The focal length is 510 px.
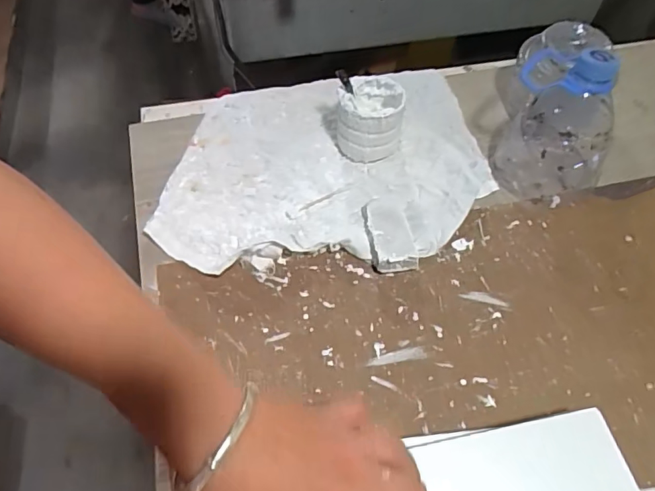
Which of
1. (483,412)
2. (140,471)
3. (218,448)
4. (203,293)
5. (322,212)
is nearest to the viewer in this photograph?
(218,448)

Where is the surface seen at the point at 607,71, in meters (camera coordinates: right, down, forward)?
(0.231, -0.143, 0.421)

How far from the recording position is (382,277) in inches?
17.38

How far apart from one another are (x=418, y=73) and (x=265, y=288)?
34.2cm

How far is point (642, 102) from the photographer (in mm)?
566

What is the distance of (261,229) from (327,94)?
7.78 inches

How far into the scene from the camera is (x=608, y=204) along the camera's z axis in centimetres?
49.6

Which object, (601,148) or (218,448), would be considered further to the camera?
(601,148)

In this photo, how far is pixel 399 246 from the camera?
16.87 inches

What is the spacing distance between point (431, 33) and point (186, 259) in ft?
4.778

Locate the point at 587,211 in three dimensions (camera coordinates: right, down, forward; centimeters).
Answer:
(25.0, -3.3, 48.9)

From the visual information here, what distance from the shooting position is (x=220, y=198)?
48.6 cm

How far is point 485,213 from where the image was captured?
1.590ft

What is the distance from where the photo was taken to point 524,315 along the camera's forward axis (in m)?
0.424

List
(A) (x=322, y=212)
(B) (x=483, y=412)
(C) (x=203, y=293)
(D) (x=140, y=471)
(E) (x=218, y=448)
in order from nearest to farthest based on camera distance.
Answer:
(E) (x=218, y=448) → (B) (x=483, y=412) → (C) (x=203, y=293) → (A) (x=322, y=212) → (D) (x=140, y=471)

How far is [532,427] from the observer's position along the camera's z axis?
0.340 meters

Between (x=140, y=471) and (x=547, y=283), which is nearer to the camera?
(x=547, y=283)

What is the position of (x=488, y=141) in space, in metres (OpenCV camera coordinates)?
(0.171, -0.111, 0.540)

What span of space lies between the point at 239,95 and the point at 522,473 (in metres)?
0.469

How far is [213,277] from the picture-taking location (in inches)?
17.07

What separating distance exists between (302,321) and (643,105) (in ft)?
1.497

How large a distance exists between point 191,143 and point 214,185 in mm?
62

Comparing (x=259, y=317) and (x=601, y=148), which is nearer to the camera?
(x=259, y=317)
